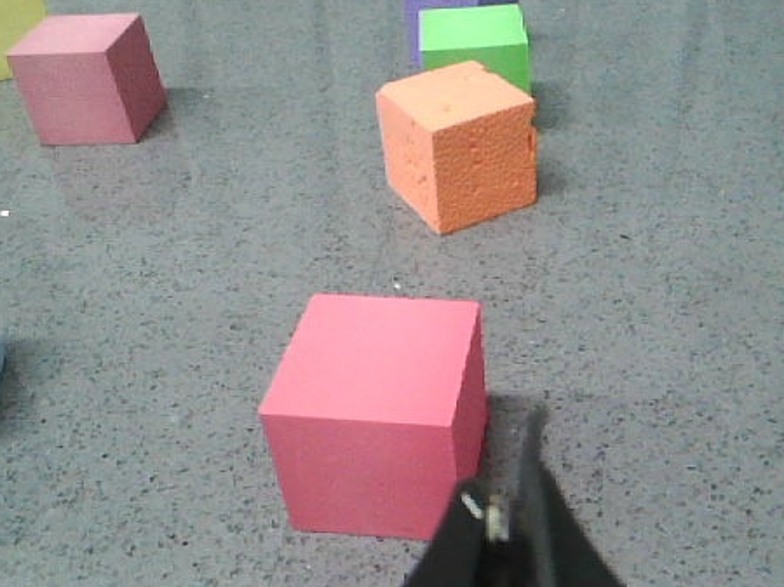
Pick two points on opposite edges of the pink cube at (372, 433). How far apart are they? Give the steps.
Physical size ≈ 8.2 cm
Endpoints: (367, 533), (379, 298)
Apparent size = √((379 - 367)² + (533 - 298)²) = 235 px
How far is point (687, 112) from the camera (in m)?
0.540
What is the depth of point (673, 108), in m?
0.545
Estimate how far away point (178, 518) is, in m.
0.312
